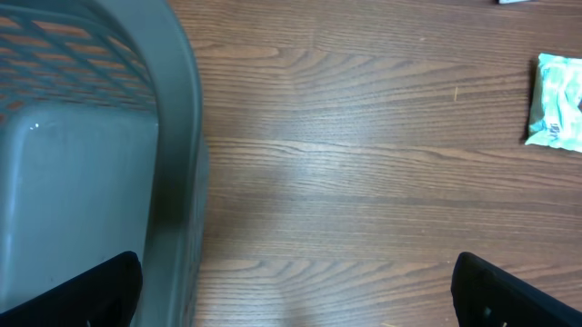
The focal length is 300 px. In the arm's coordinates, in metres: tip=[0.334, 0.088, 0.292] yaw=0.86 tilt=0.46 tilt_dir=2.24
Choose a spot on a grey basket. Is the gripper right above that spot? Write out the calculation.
Grey basket: at (104, 150)
Going straight down, the gripper lands at: (269, 189)
Gap right in the image ≈ -0.204 m
Gap up in the image ≈ 0.049 m
Image right, in the arm's axes = (cos(yaw), sin(yaw)) = (cos(0.86), sin(0.86)) = (0.652, 0.758)
Image up, in the arm's axes = (-sin(yaw), cos(yaw)) = (-0.758, 0.652)
Move = gap right × image right + gap up × image up = -0.204 × (0.652, 0.758) + 0.049 × (-0.758, 0.652) = (-0.170, -0.123) m
New position = tip + move = (0.334, 0.088) + (-0.170, -0.123) = (0.164, -0.035) m
Distance to move = √((-0.170)² + (-0.123)²) = 0.210 m
Lined up (within 0.02 m)? 0.210 ≥ 0.02, so no
